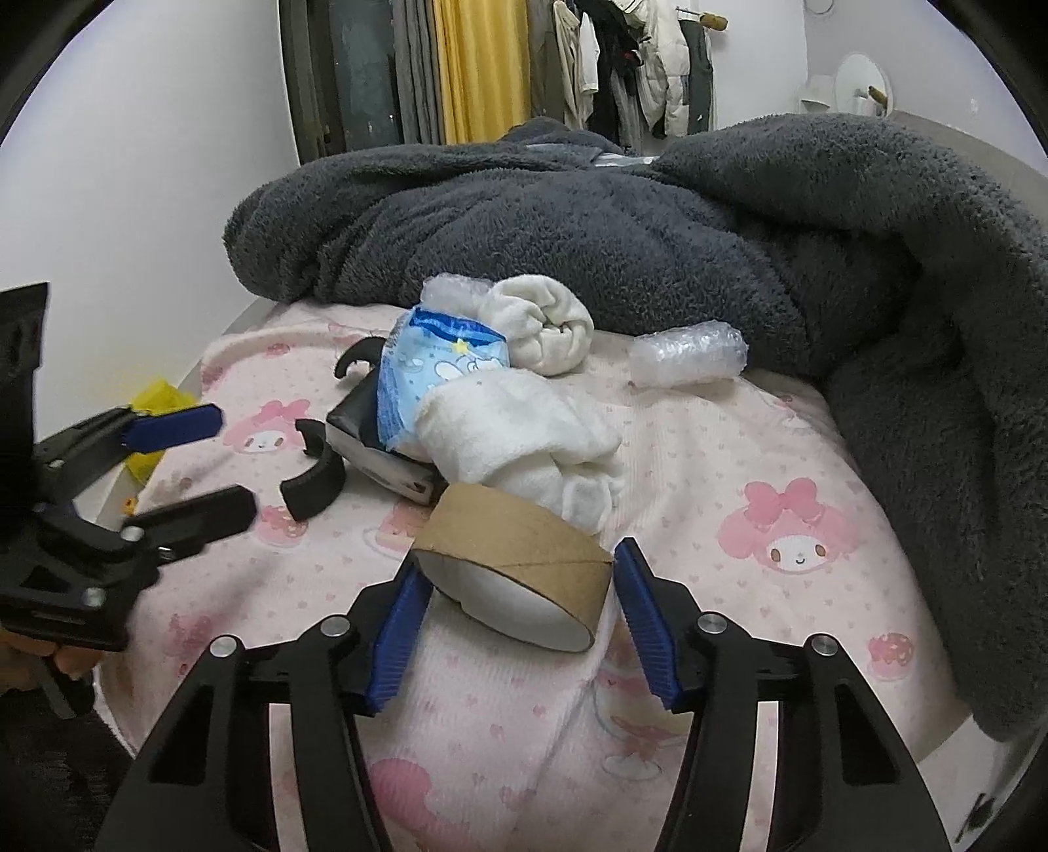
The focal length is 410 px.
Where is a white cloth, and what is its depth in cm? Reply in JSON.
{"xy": [504, 430], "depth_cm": 11.6}
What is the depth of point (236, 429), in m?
0.199
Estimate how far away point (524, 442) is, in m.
0.113
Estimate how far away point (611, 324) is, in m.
0.244
